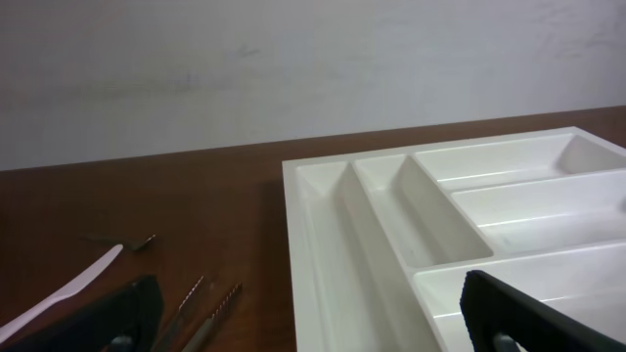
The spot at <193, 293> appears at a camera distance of 0.312 metres.
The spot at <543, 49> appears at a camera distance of 0.596 metres.
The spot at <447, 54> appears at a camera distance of 0.582 metres.
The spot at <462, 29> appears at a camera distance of 0.565 metres.
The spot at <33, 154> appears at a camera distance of 0.584 metres.
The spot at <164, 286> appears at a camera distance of 0.323 metres.
